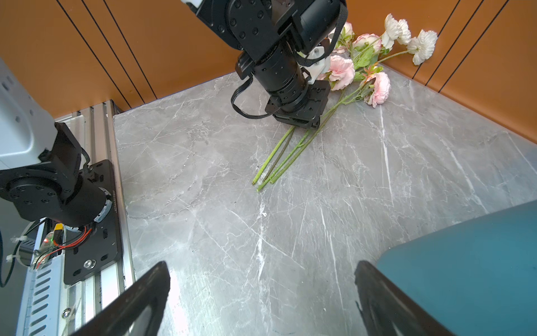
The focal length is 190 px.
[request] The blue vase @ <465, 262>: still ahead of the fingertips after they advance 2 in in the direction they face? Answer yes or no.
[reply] No.
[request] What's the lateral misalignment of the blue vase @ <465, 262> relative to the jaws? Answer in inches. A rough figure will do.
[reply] 6 to the right
